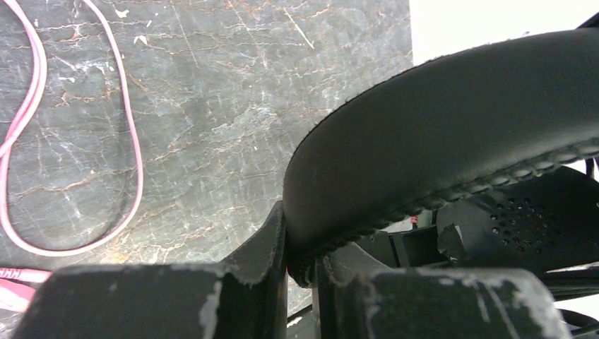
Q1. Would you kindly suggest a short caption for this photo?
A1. Gripper at a padded black band

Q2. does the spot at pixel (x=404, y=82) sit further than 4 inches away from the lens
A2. No

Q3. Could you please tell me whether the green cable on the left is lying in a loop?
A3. It is lying in a loop, but the cable is pink rather than green.

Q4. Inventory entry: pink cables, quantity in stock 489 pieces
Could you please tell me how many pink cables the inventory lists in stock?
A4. 489 pieces

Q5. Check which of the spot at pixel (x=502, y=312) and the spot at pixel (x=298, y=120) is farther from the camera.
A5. spot at pixel (x=298, y=120)

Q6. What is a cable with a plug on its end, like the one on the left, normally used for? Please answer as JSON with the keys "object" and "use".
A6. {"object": "cable", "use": "connecting devices to carry power or data"}

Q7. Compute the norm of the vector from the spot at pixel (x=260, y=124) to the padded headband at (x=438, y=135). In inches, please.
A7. 12.7

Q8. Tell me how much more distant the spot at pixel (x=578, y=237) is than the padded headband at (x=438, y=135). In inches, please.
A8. 3.4

